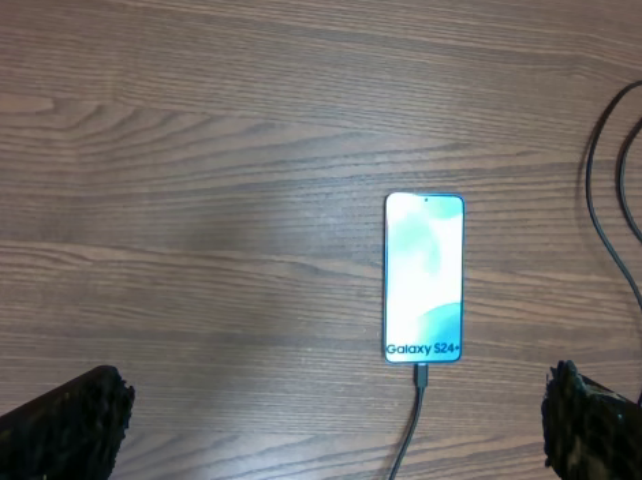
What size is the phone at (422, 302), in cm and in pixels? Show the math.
True size ≈ 15.7 cm
Endpoints: (422, 362), (424, 194)
Apparent size = √((424 − 422)² + (362 − 194)²) = 168 px
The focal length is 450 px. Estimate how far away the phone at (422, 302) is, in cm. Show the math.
Depth = focal length × true size / apparent size = 450 × 15.7 / 168 = 42.1 cm
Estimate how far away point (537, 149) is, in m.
0.44
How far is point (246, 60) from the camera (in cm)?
39.9
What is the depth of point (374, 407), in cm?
41.7
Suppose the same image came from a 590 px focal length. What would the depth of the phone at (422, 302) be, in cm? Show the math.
Depth = focal length × true size / apparent size = 590 × 15.7 / 168 = 55.1 cm
